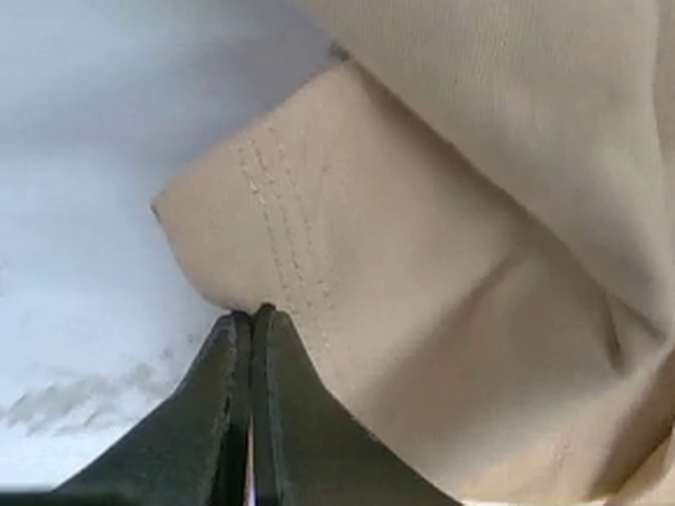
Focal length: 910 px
deeper of the surface at (56,476) and the surface at (618,312): the surface at (56,476)
distance camera to the surface at (242,381): 11.3 centimeters
3D distance between the surface at (56,476) and the surface at (172,344): 5.6 centimeters
range to the surface at (186,400): 10.5 centimeters
